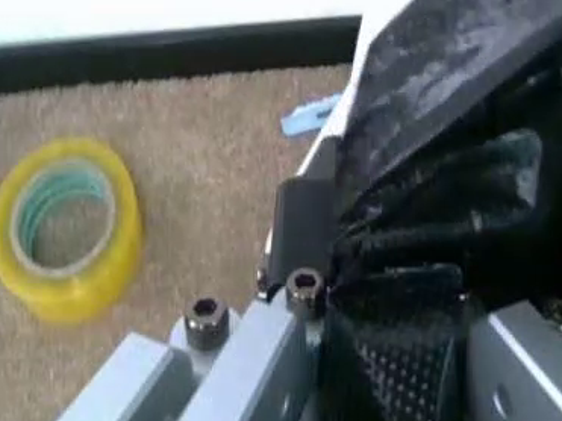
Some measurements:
point (305, 137) depth beyond point (226, 380)	449 millimetres.
point (308, 81) camera distance	551 millimetres.
closer to viewer point (176, 199) vs point (427, 411)	Point (427, 411).
depth of point (208, 288)	466 millimetres.
measured distance point (265, 120) to point (176, 199)	115 millimetres.
point (265, 120) depth from viewpoint	532 millimetres.
spatial distance point (427, 411) to point (305, 137)	447 millimetres.
